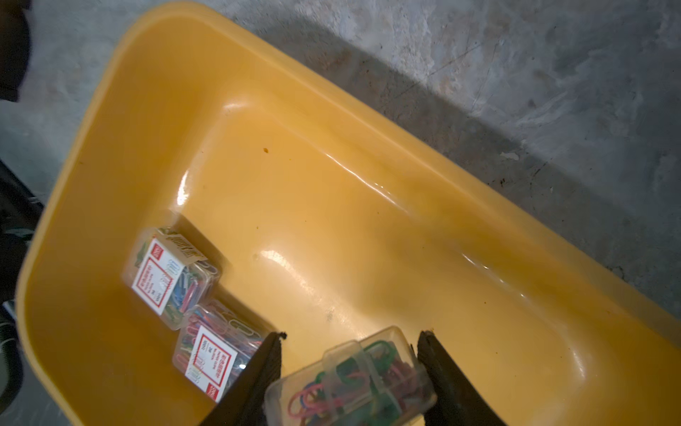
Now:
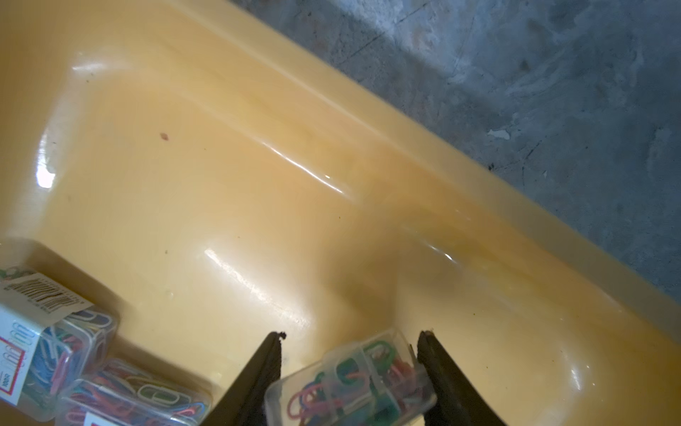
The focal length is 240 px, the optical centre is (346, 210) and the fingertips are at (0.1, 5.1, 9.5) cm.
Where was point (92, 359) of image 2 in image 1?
[204, 294]
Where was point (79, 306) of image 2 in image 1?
[201, 258]
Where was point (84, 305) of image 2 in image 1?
[203, 258]
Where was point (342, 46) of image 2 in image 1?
[388, 92]
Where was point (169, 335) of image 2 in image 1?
[250, 288]
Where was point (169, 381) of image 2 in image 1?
[247, 321]
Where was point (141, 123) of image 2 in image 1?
[253, 141]
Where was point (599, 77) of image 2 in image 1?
[601, 112]
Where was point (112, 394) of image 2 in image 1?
[215, 319]
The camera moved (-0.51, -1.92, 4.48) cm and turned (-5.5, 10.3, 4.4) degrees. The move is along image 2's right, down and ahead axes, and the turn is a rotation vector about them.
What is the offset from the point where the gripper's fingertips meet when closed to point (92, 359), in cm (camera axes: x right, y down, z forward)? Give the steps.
In image 1: (204, 294)
Lens distortion: small
Corrected for the turn = (204, 294) rotated by (5.5, -10.3, -4.4) degrees = (152, 291)
Disparity in y = 291 - 359 = -68 px
Pixels from centre = 291 - 210 = 81 px
Depth = (focal length * move down - pixels from centre * move ahead) / disparity = (240 * (-1.92) - 81 * 4.48) / (-68) = (-460.8 - 362.88) / (-68) = -823.68 / (-68) = 12.1 cm
Right of the camera ≈ -12.9 cm
Down from the camera ≈ 7.0 cm
Offset = (right, down, depth) - fingertips = (-12.9, 7.0, 12.1) - (0.1, 5.1, 9.5) = (-13.0, 1.9, 2.6) cm
Would the fingertips close on that exact spot? no
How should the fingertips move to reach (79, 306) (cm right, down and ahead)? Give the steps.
In image 1: (201, 258)
Lens distortion: small
Corrected for the turn = (201, 258) rotated by (5.5, -10.3, -4.4) degrees = (142, 253)
Disparity in x = 142 - 79 = 63 px
Pixels from centre = 142 - 346 = -204 px
Depth = (focal length * move right - pixels from centre * move ahead) / disparity = (240 * (-0.51) - (-204) * 4.48) / 63 = (-122.4 - (-913.92)) / 63 = 791.52 / 63 = 12.6 cm
Right of the camera ≈ -14.1 cm
Down from the camera ≈ 4.7 cm
Offset = (right, down, depth) - fingertips = (-14.1, 4.7, 12.6) - (0.1, 5.1, 9.5) = (-14.2, -0.4, 3.1) cm
Would the fingertips close on that exact spot? no
